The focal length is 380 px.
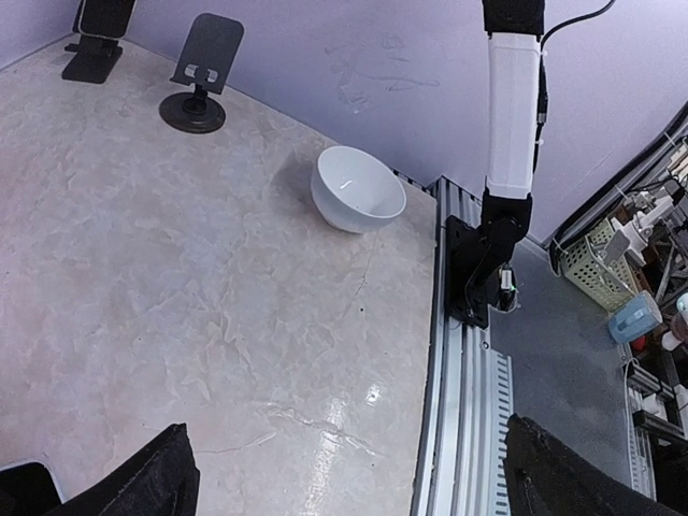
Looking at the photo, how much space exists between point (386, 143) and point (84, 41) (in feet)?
1.74

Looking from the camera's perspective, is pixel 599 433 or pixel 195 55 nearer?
pixel 195 55

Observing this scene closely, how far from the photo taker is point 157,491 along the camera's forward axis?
71 mm

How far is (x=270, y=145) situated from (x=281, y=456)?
0.39 m

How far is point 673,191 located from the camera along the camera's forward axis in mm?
543

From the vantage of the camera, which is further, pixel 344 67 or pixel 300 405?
pixel 344 67

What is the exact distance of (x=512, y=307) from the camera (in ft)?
1.77

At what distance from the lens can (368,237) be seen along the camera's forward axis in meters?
0.48

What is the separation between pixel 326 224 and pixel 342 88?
28.6cm

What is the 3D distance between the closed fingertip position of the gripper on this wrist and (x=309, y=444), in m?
0.23

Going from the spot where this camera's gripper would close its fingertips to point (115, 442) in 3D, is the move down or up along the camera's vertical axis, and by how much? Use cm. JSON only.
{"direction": "down", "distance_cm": 8.3}

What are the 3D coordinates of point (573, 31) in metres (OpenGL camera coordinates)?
(0.356, 0.354, -0.444)

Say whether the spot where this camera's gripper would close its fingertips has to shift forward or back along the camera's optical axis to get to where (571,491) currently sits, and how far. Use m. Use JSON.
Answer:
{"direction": "back", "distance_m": 0.035}

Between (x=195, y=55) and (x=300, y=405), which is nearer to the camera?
(x=300, y=405)

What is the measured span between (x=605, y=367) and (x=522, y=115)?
1.724ft

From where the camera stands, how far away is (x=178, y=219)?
0.36 meters

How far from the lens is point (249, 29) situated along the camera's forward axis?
0.55 m

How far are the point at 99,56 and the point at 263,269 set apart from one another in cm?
41.6

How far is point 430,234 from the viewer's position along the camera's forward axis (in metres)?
0.55

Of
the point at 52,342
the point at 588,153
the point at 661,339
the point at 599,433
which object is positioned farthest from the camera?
the point at 661,339

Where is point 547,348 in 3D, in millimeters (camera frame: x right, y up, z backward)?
(316, -141, -525)

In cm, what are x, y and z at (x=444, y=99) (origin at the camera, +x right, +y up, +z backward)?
(16.5, 26.5, -58.2)

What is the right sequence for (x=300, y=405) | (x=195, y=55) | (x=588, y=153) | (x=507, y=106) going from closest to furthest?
1. (x=300, y=405)
2. (x=507, y=106)
3. (x=195, y=55)
4. (x=588, y=153)

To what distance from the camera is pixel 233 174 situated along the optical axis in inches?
17.22

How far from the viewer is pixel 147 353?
0.896ft

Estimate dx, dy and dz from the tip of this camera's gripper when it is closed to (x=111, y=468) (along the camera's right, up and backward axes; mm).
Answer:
(-168, -99, -112)

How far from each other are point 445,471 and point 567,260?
1.811 feet
